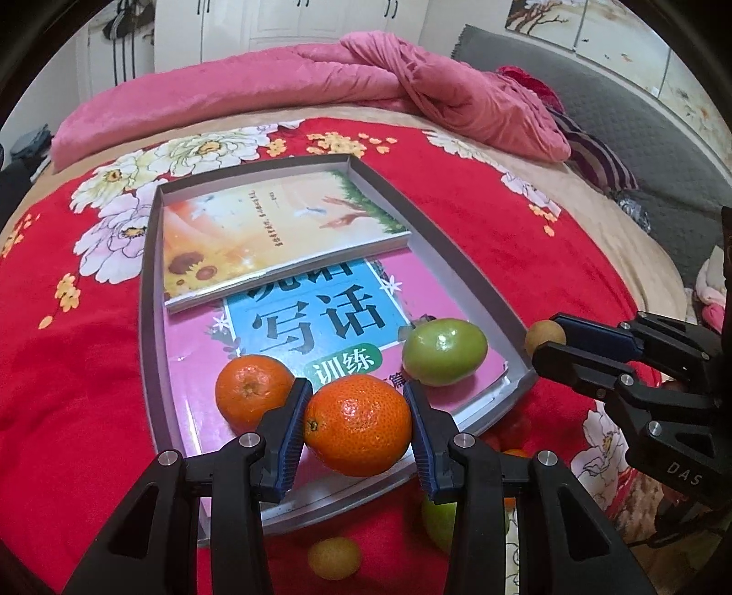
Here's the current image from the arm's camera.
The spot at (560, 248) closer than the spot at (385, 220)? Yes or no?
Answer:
No.
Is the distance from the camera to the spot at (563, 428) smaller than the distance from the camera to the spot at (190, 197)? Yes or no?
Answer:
Yes.
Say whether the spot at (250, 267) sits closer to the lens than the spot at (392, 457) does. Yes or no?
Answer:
No.
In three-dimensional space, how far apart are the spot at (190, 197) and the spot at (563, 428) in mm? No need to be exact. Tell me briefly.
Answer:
Approximately 393 millimetres.
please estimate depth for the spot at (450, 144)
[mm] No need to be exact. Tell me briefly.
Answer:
Somewhere near 416 millimetres.
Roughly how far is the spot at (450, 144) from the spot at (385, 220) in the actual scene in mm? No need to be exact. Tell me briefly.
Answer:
Looks like 304 millimetres.
